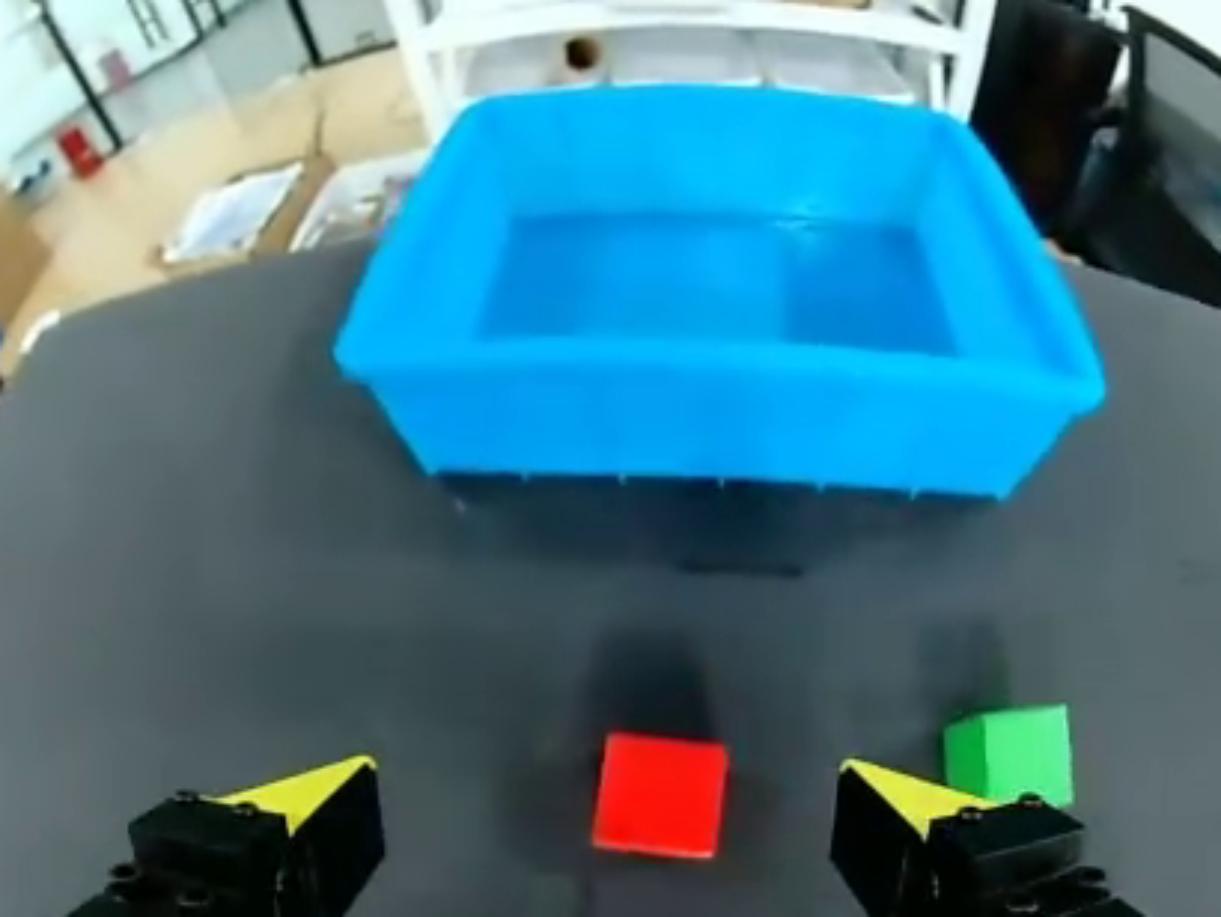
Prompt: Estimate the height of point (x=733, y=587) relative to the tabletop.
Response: Point (x=733, y=587) is 0.000 m above the tabletop.

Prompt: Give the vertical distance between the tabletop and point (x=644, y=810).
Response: Relative to the tabletop, the height of point (x=644, y=810) is 0.028 m.

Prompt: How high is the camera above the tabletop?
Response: The camera is 0.189 m above the tabletop.

